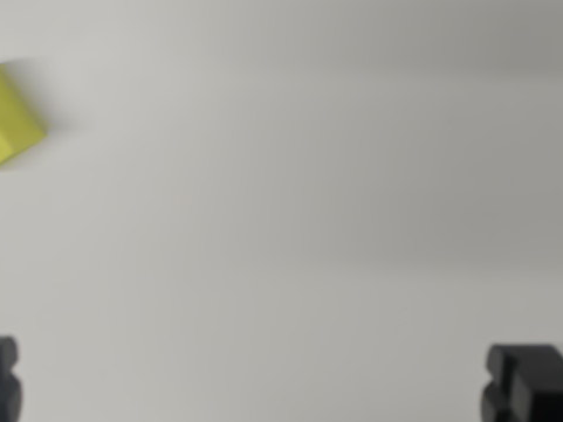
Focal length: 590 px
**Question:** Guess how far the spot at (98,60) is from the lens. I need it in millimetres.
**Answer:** The spot at (98,60) sits about 376mm away.

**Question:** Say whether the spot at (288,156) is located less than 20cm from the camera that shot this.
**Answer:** no

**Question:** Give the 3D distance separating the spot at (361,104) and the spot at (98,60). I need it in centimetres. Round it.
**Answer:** About 17cm.

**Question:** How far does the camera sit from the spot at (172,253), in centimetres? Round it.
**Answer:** About 42cm.

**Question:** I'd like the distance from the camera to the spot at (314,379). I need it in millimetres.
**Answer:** Looks like 454mm.

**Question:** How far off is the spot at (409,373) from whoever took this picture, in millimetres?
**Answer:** Estimated at 455mm.

